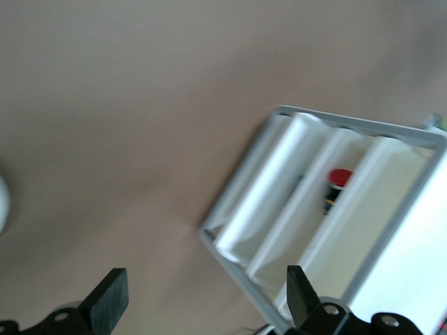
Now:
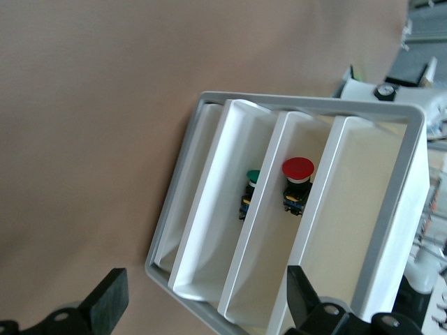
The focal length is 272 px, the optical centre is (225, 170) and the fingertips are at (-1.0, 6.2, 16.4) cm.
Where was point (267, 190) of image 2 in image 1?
[309, 191]
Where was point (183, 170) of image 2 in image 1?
[247, 163]
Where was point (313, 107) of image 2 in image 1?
[363, 127]
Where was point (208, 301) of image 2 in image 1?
[240, 265]
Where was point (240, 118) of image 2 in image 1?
[304, 129]
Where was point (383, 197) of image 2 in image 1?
[395, 209]
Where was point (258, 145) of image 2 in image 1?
[314, 154]
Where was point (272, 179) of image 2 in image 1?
[316, 182]
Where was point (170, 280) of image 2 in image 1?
[215, 240]
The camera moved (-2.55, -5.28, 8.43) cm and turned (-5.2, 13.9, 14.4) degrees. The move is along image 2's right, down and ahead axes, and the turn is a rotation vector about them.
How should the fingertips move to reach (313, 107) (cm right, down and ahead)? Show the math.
In image 1: (363, 127)
Lens distortion: small
Without the rotation = (363, 127) rotated by (5.2, -13.9, -14.4) degrees = (274, 83)
Shift in x = 274 - 313 = -39 px
Pixels from centre = 274 - 225 = 49 px
Depth = (focal length · move right - pixels from centre · move ahead) / shift = (272 · (-2.55) - 49 · 8.43) / (-39) = (-693.6 - 413.07) / (-39) = -1106.67 / (-39) = 28.4 cm
Right of the camera = (x - centre x) · depth / focal length = (313 - 225) · 28.4 / 272 = 9.2 cm
Down from the camera = (y - centre y) · depth / focal length = (107 - 170) · 28.4 / 272 = -6.6 cm
From the fingertips = (right, down, depth) - fingertips = (9.2, -6.6, 28.4) - (-1.0, 6.2, 16.4) = (10.2, -12.8, 12.0) cm
Between the fingers? no
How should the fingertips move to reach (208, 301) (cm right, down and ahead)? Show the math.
In image 1: (240, 265)
Lens distortion: small
Without the rotation = (240, 265) rotated by (5.2, -13.9, -14.4) degrees = (194, 240)
Shift in y = 240 - 301 = -61 px
Pixels from centre = 240 - 170 = 70 px
Depth = (focal length · move down - pixels from centre · move ahead) / shift = (272 · (-5.28) - 70 · 8.43) / (-61) = (-1436.16 - 590.1) / (-61) = -2026.26 / (-61) = 33.2 cm
Right of the camera ≈ -2.1 cm
Down from the camera ≈ 16.2 cm
From the fingertips = (right, down, depth) - fingertips = (-2.1, 16.2, 33.2) - (-1.0, 6.2, 16.4) = (-1.1, 10.0, 16.8) cm
Between the fingers? no
